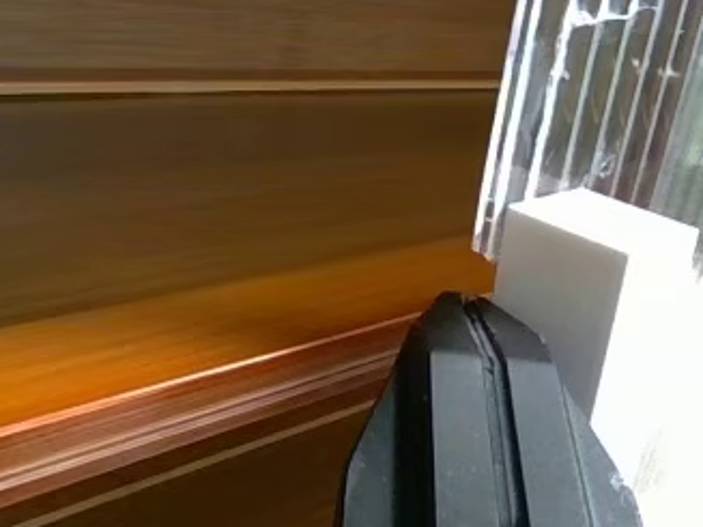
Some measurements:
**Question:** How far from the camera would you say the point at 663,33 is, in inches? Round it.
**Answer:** It's 4in away.

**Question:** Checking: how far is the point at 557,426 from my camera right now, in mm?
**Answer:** I'd estimate 80mm.

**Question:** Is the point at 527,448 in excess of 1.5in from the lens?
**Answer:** yep

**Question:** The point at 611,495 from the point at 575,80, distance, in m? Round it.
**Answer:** About 0.05m apart.

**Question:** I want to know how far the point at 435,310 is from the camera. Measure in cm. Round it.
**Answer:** Somewhere near 10cm.

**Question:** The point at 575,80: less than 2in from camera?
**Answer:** nope

